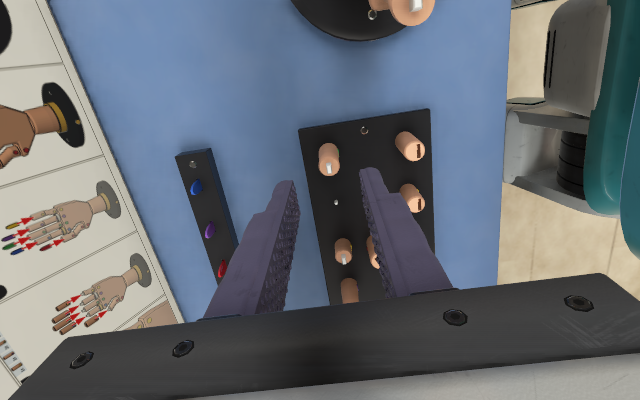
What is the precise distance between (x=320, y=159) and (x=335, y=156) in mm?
13

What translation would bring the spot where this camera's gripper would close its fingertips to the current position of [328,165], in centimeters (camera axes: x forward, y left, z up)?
(5.2, -0.1, 2.2)

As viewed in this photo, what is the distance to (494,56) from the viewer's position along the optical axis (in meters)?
0.28

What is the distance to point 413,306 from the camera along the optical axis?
0.07m

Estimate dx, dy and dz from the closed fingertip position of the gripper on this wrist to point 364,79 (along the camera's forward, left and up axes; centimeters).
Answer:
(8.5, -3.3, 10.1)

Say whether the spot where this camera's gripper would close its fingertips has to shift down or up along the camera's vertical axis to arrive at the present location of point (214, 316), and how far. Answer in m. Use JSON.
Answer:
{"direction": "down", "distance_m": 0.039}

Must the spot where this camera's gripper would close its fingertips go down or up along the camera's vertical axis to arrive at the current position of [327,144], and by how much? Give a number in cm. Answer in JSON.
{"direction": "up", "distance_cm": 4.5}

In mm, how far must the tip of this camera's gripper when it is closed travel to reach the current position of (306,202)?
133

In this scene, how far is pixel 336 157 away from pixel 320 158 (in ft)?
0.04

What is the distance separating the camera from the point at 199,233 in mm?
354

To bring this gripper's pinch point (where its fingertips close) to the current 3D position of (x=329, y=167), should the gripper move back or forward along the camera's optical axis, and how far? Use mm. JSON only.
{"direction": "forward", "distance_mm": 52}

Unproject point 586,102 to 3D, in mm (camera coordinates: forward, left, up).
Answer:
(333, -266, 97)

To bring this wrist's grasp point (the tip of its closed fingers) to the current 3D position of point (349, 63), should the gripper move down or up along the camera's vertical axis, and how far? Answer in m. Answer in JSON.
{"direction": "up", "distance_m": 0.113}

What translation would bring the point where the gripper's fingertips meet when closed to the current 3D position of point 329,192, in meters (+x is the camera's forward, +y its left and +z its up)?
(0.118, -0.004, 0.002)

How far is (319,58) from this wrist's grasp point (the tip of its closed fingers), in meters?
0.14

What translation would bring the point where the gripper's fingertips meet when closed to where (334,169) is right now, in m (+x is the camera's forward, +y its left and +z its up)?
(0.061, -0.006, 0.020)

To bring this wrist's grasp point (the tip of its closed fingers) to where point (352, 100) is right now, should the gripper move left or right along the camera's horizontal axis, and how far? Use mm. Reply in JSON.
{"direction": "right", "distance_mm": 24}

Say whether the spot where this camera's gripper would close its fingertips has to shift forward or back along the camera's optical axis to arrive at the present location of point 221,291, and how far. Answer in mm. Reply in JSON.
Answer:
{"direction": "back", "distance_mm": 99}

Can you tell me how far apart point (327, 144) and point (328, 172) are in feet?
0.16

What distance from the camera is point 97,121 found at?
0.31 m
